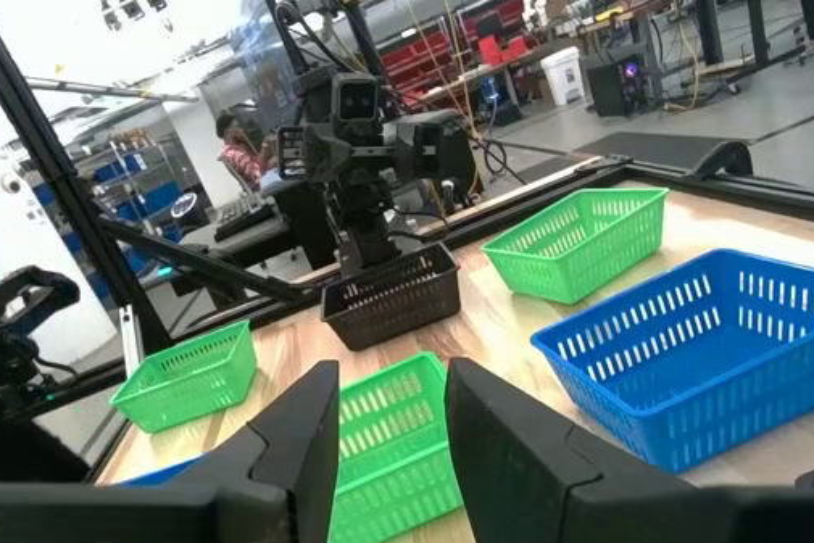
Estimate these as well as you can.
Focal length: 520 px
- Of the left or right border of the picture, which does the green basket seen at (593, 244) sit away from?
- left
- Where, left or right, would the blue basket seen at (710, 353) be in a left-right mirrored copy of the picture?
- left
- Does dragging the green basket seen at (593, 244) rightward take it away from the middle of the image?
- yes
